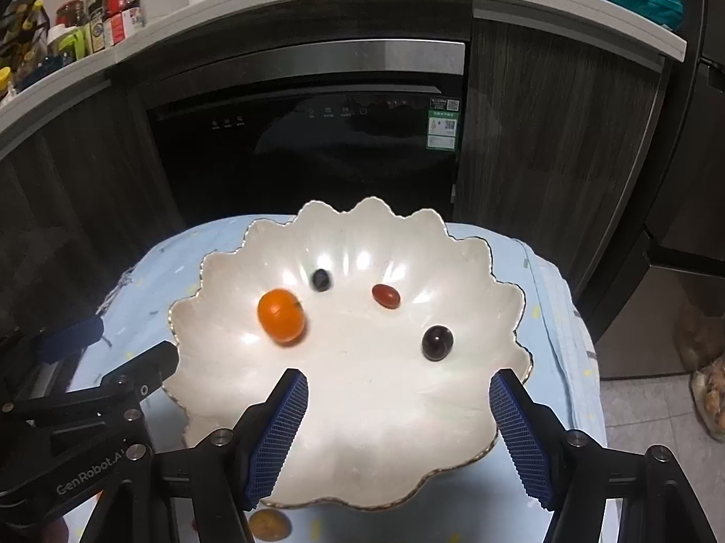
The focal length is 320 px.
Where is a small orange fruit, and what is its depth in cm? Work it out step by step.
Pixel: (279, 308)
Edge pixels: (267, 291), (296, 339)
Size in pixels = √((296 − 267)² + (339 − 291)²) = 56 px
Physical size ≈ 4.8 cm
Distance from the camera = focal length × physical size ÷ size in pixels = 320 × 4.8 ÷ 56 = 27.4 cm
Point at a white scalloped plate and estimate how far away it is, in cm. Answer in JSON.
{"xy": [389, 419], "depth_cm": 22.9}
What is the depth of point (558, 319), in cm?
29.3
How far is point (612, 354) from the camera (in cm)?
62.7
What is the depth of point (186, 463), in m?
0.061
